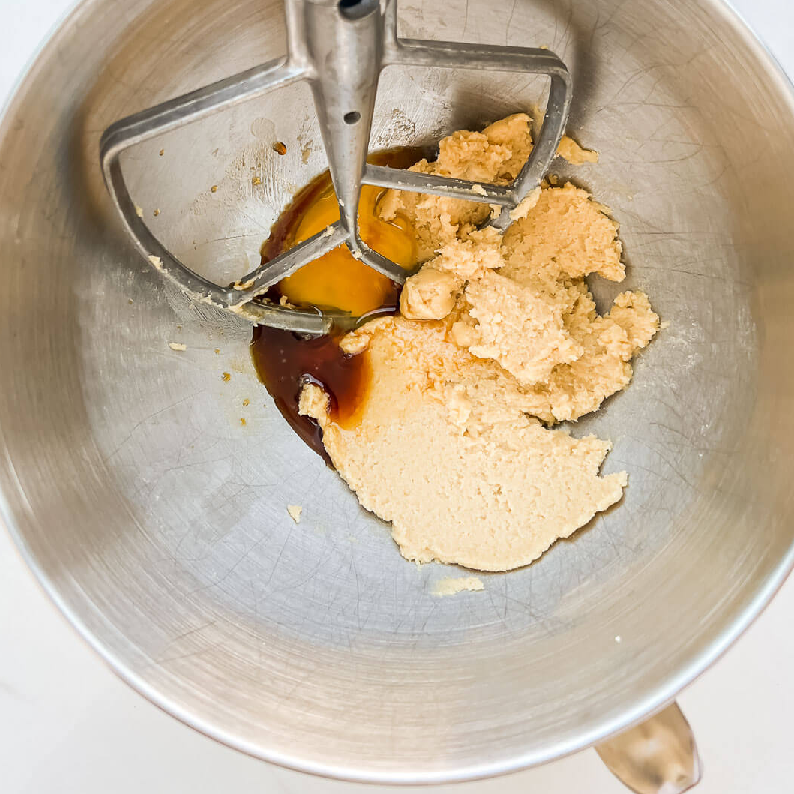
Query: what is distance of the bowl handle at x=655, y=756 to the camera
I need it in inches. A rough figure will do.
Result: Around 9 in
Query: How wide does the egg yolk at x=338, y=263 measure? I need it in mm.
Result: Around 38 mm
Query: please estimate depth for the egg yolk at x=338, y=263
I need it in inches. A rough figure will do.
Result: Around 11 in
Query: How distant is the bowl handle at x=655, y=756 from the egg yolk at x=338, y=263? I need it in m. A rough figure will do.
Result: Around 0.15 m
